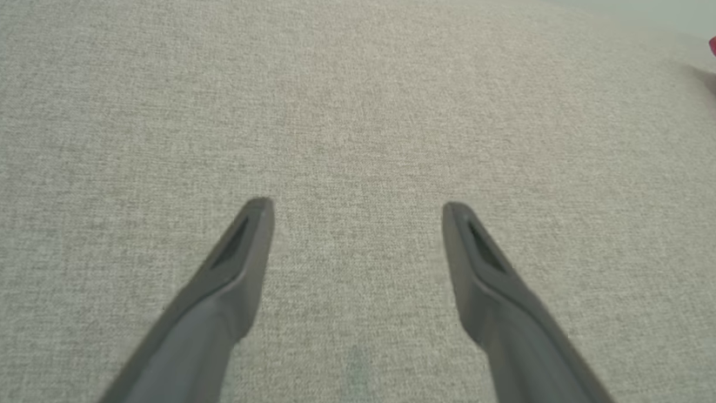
The camera sees point (49, 3) at a depth of 20.7 cm.
Relative to the camera, point (148, 217) sits at a depth of 15.4 cm.
Of point (186, 62) and point (681, 90), the lower depth value goes to point (186, 62).
Measured from the camera, point (152, 367) is 6.5 cm away.
The depth at point (165, 373) is 6.5 cm.
Seen from the camera, point (708, 211) lies at a depth of 25.0 cm.
